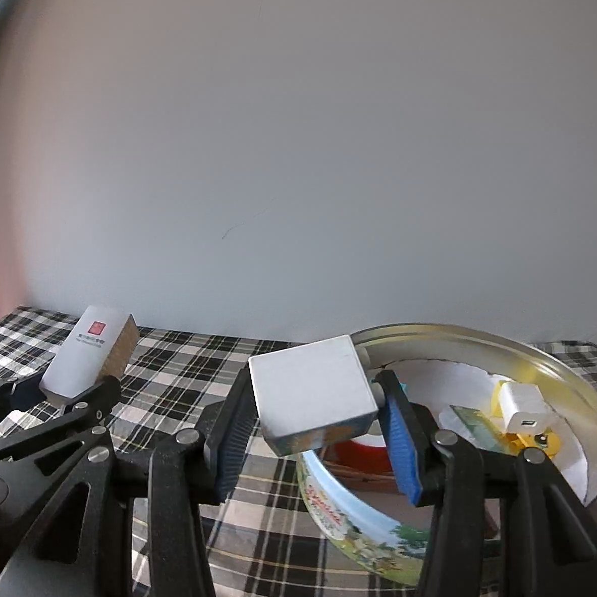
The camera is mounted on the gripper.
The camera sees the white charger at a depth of 18.7 cm.
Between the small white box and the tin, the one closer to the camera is the small white box.
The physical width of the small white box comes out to 3.6 cm.
